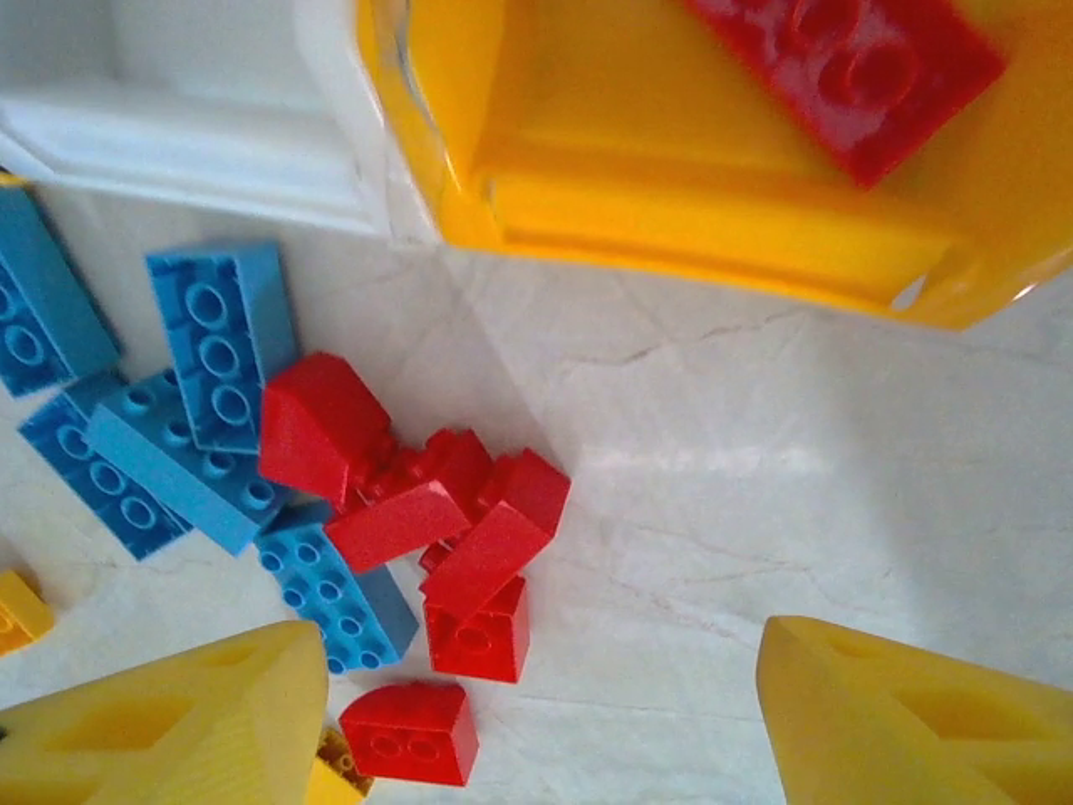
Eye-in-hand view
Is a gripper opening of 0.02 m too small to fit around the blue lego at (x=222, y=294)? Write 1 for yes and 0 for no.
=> 1
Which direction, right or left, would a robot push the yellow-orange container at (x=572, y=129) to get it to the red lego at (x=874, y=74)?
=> right
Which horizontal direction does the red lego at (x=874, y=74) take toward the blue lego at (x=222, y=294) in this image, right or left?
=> left
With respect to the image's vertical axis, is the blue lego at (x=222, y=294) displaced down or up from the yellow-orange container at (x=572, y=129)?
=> down
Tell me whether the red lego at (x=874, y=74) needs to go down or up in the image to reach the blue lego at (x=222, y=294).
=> down
